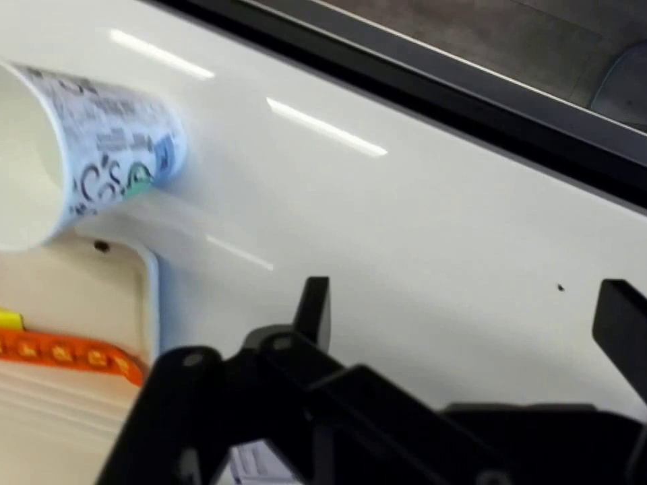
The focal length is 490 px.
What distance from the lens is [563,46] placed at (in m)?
1.006

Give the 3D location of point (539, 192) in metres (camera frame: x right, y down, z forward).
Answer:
(0.123, -0.028, 0.272)

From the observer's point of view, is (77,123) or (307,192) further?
(307,192)

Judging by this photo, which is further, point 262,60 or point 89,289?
point 89,289

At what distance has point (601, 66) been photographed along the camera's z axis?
0.992 m

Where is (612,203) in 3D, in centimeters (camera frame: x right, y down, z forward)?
(16.0, -2.2, 26.2)

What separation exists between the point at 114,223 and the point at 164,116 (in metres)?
0.099

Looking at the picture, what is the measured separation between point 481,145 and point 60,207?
21.9 cm

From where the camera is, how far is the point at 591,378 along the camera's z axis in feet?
0.950

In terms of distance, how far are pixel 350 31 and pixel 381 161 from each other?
99 mm

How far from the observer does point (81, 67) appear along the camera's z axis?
1.118 feet

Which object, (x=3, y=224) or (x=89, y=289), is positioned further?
(x=89, y=289)

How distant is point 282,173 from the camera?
0.317m

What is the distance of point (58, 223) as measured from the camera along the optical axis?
0.238 m

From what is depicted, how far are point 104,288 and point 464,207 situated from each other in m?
0.268

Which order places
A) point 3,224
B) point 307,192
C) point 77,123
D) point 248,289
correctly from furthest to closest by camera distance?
point 248,289, point 307,192, point 3,224, point 77,123

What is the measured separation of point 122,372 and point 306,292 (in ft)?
0.963

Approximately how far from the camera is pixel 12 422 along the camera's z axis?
1.428 ft

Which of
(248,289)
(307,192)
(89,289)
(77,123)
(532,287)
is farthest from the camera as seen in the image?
(89,289)

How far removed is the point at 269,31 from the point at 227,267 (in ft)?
0.544

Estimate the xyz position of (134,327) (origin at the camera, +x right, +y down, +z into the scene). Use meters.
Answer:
(-0.140, 0.063, 0.384)

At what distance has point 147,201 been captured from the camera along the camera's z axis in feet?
1.161

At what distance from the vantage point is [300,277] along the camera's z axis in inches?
13.13
